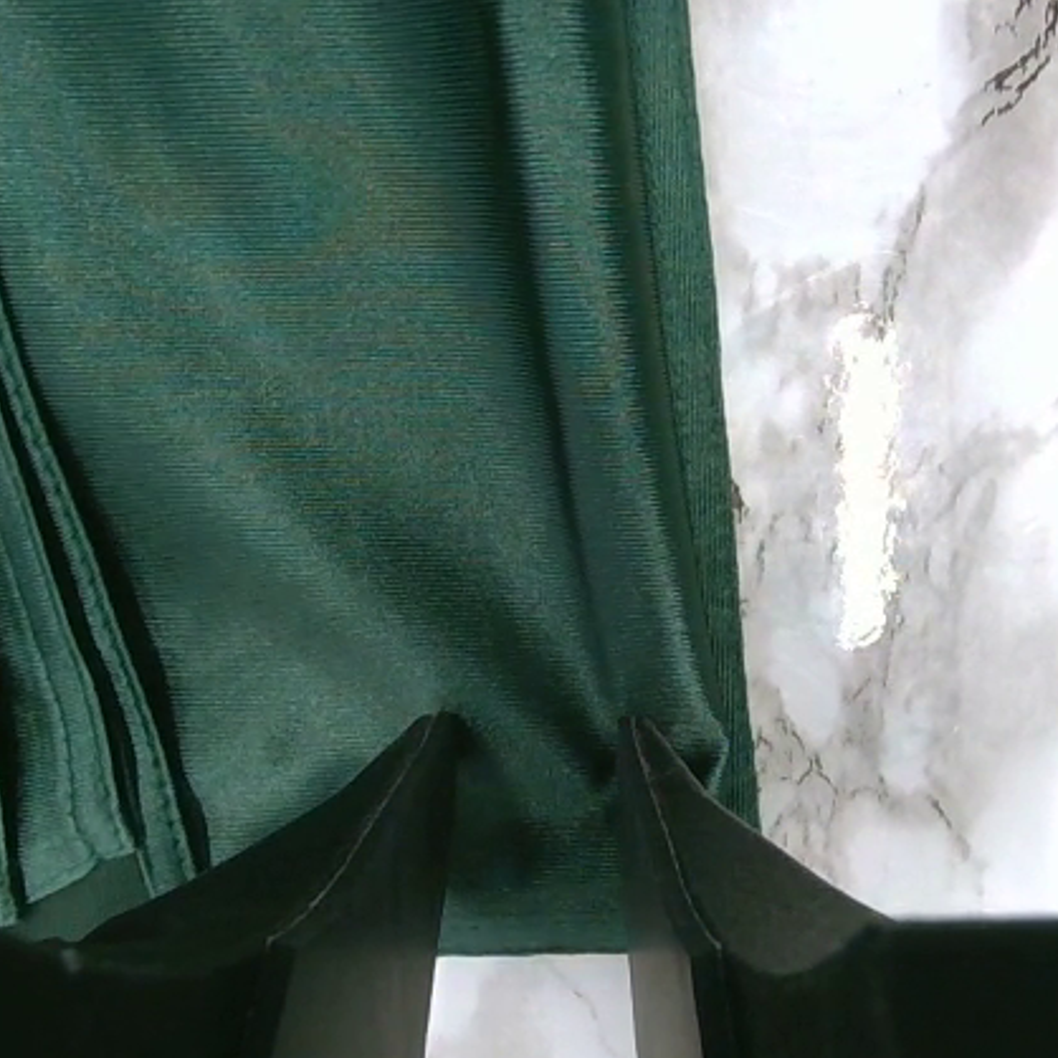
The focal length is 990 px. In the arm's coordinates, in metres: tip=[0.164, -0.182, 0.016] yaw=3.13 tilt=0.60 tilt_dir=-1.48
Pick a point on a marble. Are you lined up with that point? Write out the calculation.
Marble: pixel (970, 188)
Going straight down, the gripper lands at: (535, 735)
Offset right in the image ≈ 0.058 m
Offset up in the image ≈ 0.078 m
Image right, in the arm's axes = (cos(yaw), sin(yaw)) = (cos(3.13), sin(3.13)) = (-1.000, 0.012)
Image up, in the arm's axes = (-sin(yaw), cos(yaw)) = (-0.012, -1.000)
Move = offset right × image right + offset up × image up = 0.058 × (-1.000, 0.012) + 0.078 × (-0.012, -1.000) = (-0.059, -0.077) m
Target = tip + move = (0.164, -0.182) + (-0.059, -0.077) = (0.105, -0.259) m
Distance to move = √((-0.059)² + (-0.077)²) = 0.097 m
Lined up (within 0.02 m)? 0.097 ≥ 0.02, so no
